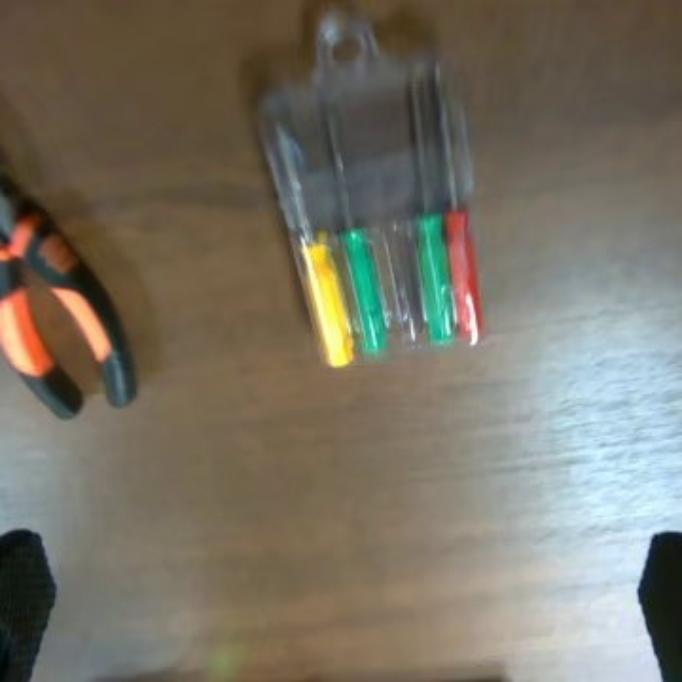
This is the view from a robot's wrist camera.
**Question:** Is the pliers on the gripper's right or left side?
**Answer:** left

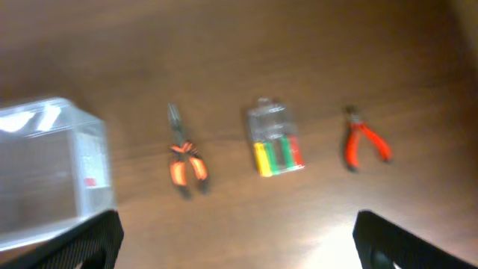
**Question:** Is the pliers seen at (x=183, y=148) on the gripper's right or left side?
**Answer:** left

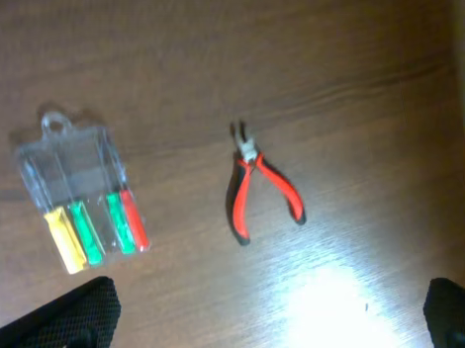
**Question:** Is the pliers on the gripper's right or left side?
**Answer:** left

